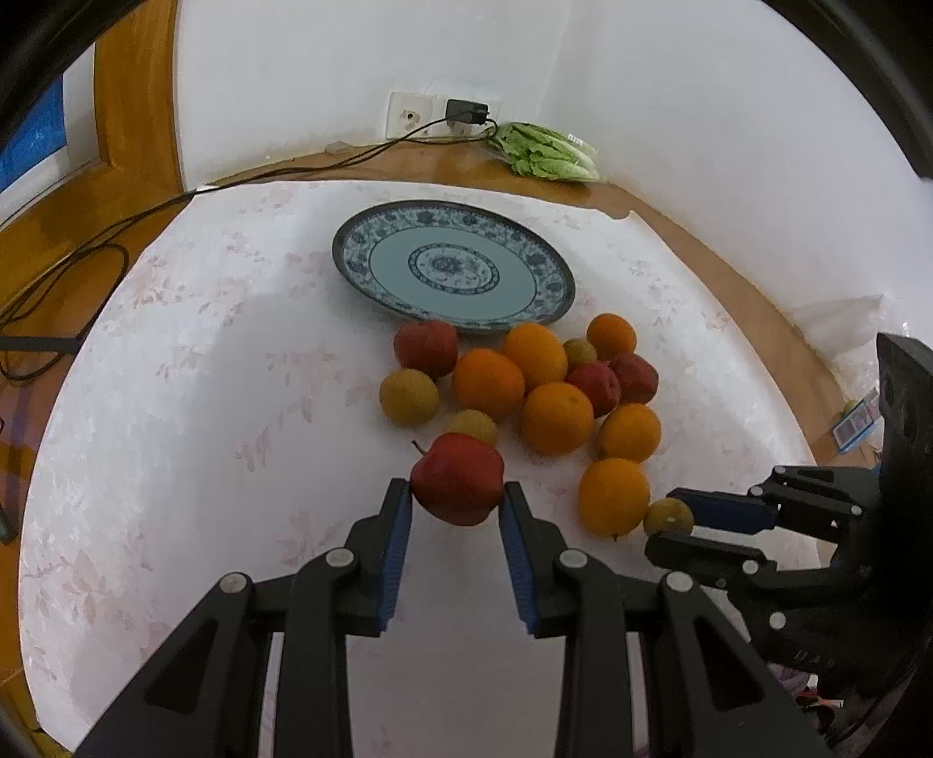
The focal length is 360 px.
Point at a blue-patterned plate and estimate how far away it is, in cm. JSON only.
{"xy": [467, 267], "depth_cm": 25.3}
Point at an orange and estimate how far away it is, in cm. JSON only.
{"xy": [555, 411], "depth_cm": 15.4}
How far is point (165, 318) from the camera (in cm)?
17.6
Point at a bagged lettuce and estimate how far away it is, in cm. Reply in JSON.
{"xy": [536, 151], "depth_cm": 46.1}
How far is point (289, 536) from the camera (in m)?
0.125
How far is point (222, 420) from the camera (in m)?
0.147
